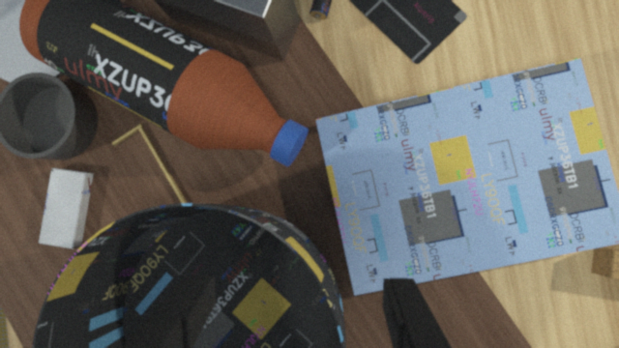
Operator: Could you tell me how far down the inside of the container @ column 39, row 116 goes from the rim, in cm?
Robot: 2.3
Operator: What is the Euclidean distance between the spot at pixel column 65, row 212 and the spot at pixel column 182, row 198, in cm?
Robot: 9.3
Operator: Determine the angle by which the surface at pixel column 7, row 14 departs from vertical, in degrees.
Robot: 90
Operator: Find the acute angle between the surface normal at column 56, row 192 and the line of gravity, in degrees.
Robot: 0
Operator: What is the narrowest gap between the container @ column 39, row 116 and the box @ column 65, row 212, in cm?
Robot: 0.6
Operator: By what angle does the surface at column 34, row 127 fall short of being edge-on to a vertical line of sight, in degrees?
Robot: 90
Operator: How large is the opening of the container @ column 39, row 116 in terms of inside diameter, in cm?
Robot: 5.9
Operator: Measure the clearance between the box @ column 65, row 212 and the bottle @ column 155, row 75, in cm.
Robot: 6.4
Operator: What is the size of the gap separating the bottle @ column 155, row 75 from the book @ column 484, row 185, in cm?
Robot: 0.8
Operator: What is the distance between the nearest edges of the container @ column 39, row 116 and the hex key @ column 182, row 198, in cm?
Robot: 1.7
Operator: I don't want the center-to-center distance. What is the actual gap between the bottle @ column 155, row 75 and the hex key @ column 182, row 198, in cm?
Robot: 1.7
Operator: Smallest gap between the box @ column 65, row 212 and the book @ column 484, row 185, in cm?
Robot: 18.6
